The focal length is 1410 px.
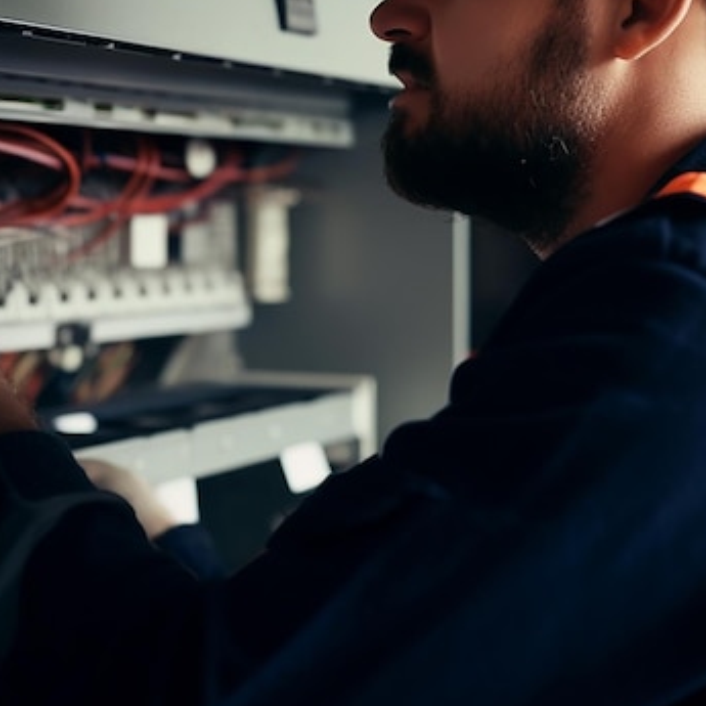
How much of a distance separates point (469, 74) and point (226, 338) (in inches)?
40.5

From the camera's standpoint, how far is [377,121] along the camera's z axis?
1946 mm

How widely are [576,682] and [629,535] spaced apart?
0.28ft

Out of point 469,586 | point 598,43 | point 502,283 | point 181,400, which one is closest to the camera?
point 469,586

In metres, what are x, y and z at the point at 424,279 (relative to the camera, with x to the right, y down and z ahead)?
(0.10, -0.10, 1.96)

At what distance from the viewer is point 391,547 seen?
2.50ft

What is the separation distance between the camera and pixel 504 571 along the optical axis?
2.45 feet

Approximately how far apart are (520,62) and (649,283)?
327 mm

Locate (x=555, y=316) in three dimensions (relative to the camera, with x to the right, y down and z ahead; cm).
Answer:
(12, -2, 84)

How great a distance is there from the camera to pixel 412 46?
3.75 ft

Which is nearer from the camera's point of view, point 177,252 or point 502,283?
point 177,252

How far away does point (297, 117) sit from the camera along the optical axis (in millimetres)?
1799

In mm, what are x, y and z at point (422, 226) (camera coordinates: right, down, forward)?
(96, -175, 1946)

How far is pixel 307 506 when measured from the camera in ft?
2.74

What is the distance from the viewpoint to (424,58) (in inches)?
44.7

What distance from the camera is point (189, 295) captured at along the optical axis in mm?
1863

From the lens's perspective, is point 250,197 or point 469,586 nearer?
point 469,586

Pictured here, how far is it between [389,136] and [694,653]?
1.78 feet

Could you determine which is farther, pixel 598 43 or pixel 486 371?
pixel 598 43

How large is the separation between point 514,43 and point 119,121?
527 millimetres

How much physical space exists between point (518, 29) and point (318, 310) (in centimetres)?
101

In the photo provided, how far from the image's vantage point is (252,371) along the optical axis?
2099mm

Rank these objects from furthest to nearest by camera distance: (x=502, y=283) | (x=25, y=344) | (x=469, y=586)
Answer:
(x=502, y=283)
(x=25, y=344)
(x=469, y=586)
